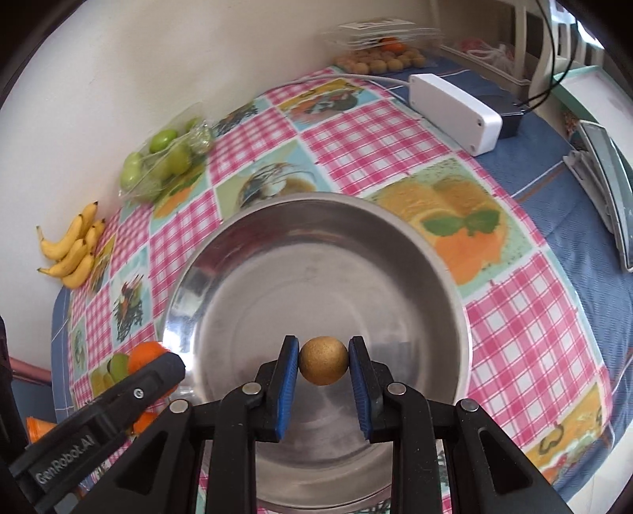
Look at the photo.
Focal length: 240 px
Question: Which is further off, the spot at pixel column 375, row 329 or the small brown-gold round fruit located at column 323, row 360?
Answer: spot at pixel column 375, row 329

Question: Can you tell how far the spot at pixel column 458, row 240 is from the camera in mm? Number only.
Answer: 164

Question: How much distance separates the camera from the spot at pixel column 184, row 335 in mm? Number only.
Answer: 188

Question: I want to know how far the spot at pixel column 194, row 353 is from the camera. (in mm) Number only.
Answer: 190

